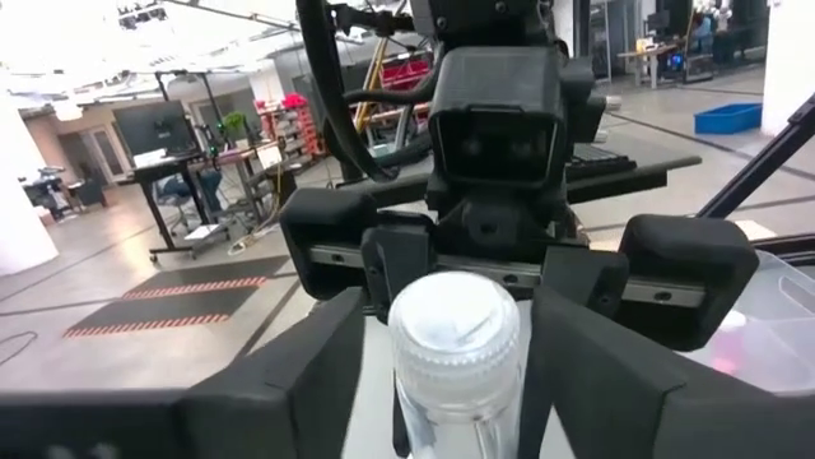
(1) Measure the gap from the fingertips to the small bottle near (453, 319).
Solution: ~5 mm
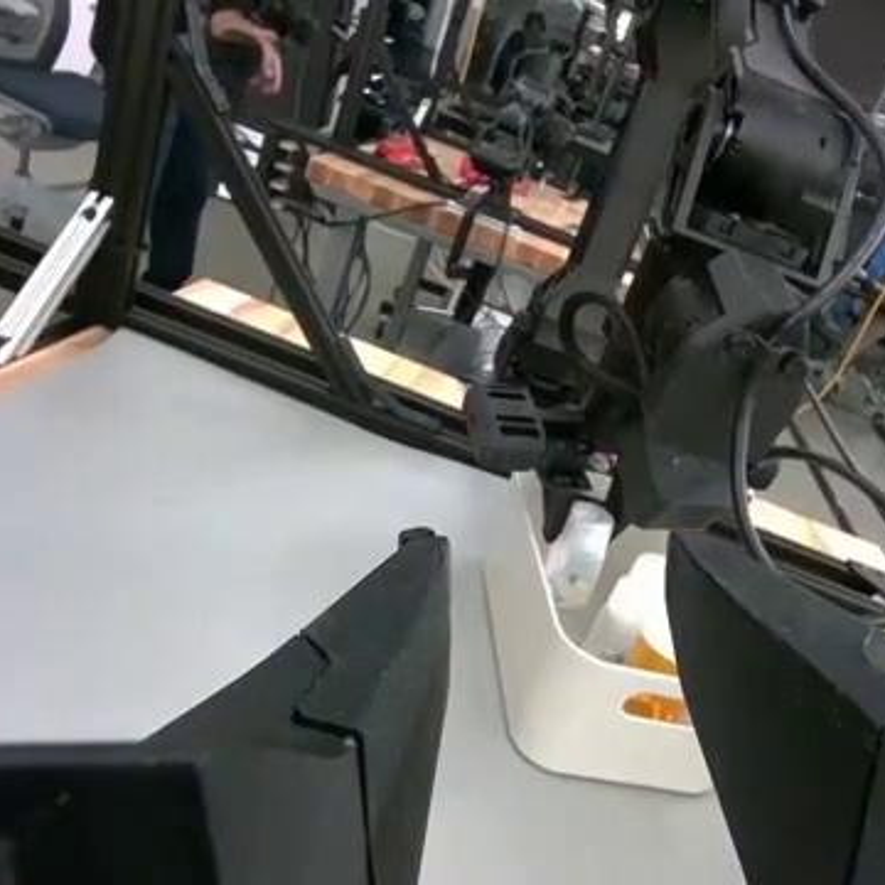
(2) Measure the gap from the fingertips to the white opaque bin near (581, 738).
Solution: ~308 mm
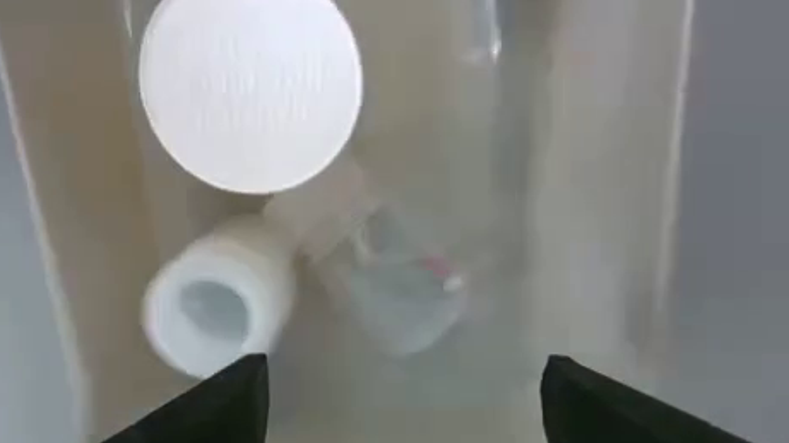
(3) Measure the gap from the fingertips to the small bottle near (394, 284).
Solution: ~89 mm
